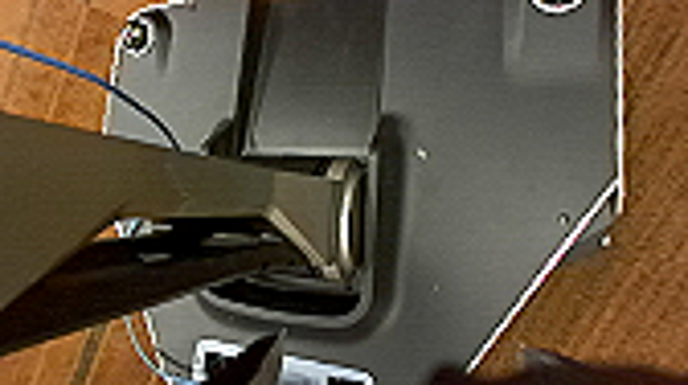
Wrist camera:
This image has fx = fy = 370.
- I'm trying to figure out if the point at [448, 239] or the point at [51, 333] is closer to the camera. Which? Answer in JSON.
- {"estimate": "point at [51, 333]"}
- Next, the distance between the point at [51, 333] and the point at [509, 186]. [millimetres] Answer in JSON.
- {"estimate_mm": 365}
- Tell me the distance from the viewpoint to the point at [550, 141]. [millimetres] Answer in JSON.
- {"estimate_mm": 359}
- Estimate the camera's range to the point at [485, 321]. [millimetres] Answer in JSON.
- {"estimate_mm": 365}
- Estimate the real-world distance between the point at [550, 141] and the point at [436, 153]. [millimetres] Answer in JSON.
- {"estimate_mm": 109}
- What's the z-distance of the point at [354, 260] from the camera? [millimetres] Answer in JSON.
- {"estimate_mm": 362}
